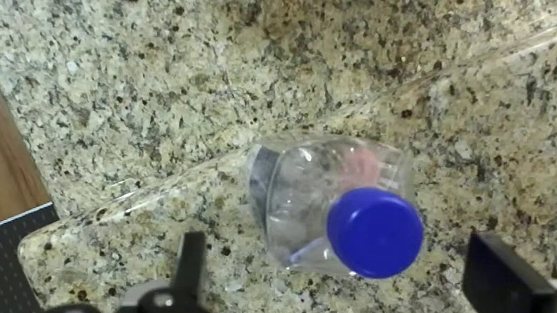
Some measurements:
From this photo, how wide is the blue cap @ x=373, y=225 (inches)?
1.3in
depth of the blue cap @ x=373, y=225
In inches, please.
6.8in
